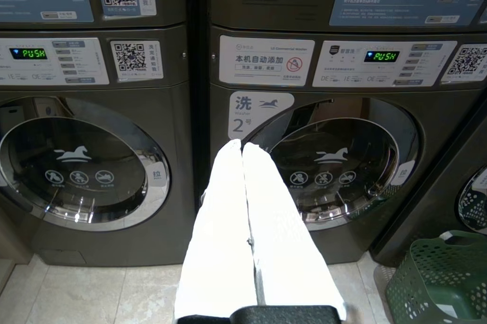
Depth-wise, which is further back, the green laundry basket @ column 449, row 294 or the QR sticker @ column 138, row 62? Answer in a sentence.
Of the green laundry basket @ column 449, row 294 and the QR sticker @ column 138, row 62, the one sitting further away is the green laundry basket.

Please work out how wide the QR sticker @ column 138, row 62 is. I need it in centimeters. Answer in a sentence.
The QR sticker @ column 138, row 62 is roughly 10 cm across.

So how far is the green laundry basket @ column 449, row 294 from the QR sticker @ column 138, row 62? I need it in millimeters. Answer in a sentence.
Going straight from the green laundry basket @ column 449, row 294 to the QR sticker @ column 138, row 62 covers 1467 mm.

